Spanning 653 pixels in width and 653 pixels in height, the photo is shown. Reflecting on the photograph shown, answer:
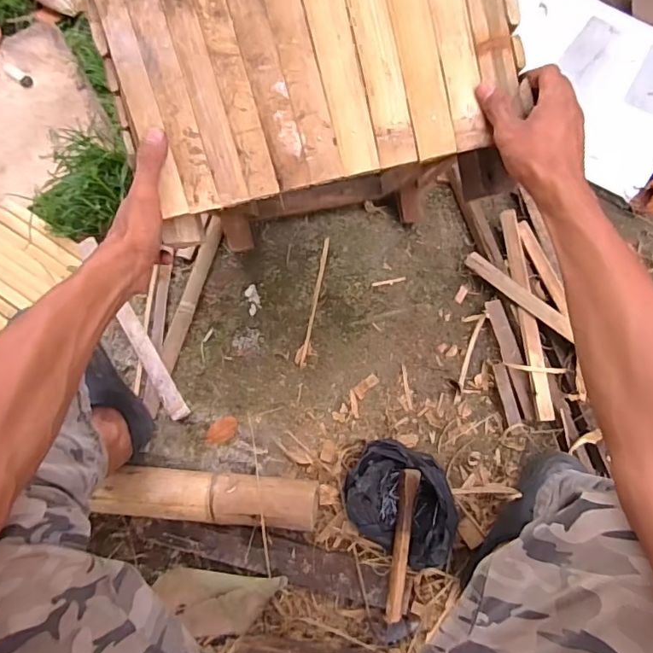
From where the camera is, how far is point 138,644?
410mm

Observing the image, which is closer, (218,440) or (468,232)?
(218,440)

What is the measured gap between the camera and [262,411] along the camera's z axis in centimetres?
84.4

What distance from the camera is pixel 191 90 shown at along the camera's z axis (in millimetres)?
446

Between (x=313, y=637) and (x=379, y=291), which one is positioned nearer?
(x=313, y=637)

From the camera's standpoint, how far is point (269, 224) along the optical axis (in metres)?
0.946

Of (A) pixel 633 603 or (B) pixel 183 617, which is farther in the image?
(B) pixel 183 617

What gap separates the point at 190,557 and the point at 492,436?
0.550m

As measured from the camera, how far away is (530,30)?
3.286 ft

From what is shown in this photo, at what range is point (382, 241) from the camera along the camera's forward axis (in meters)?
0.929

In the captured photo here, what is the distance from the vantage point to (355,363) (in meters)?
0.859

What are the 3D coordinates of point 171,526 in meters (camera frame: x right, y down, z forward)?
(-0.247, 0.323, 0.792)

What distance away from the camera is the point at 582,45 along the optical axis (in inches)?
39.04

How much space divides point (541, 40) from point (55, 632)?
1.213 meters

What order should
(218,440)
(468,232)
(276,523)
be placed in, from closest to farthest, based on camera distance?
(276,523)
(218,440)
(468,232)

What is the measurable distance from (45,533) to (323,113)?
1.365 feet

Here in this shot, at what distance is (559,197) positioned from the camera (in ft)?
1.238

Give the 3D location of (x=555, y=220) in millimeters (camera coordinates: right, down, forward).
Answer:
(182, -84, 377)

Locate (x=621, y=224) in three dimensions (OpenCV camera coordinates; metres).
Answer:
(0.563, -0.193, 0.895)

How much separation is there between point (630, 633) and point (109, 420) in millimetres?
668

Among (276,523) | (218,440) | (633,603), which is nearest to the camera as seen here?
(633,603)

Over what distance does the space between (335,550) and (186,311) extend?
486 millimetres

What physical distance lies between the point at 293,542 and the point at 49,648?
47.6 centimetres
